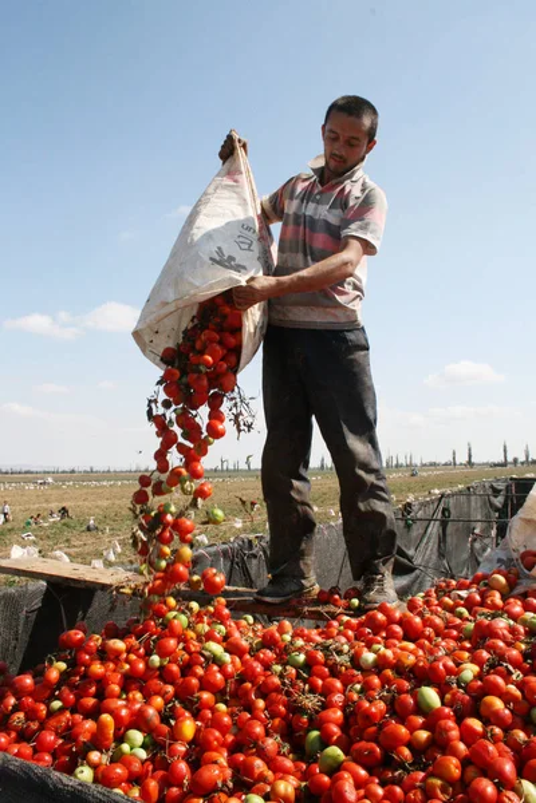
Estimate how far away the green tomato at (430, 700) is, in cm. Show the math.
Edge pixels: (428, 686), (428, 714)
True size ≈ 11.3 cm
Size in the image = 714 - 686 = 28 px
Focal length ≈ 640 px
Distance from the camera = focal length · true size / size in the image = 640 · 11.3 / 28 = 258.3 cm
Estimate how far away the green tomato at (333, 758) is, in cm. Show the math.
Edge pixels: (331, 745), (331, 774)
True size ≈ 11.3 cm
Size in the image = 774 - 745 = 29 px
Distance from the camera = focal length · true size / size in the image = 640 · 11.3 / 29 = 249.4 cm
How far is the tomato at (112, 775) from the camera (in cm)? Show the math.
Edge pixels: (100, 775), (128, 775)
True size ≈ 10.7 cm
Size in the image = 128 - 100 = 28 px
Distance from the camera = focal length · true size / size in the image = 640 · 10.7 / 28 = 244.6 cm
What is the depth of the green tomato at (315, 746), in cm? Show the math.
Edge pixels: (313, 729), (313, 758)
True size ≈ 11.8 cm
Size in the image = 758 - 729 = 29 px
Distance from the camera = focal length · true size / size in the image = 640 · 11.8 / 29 = 260.4 cm
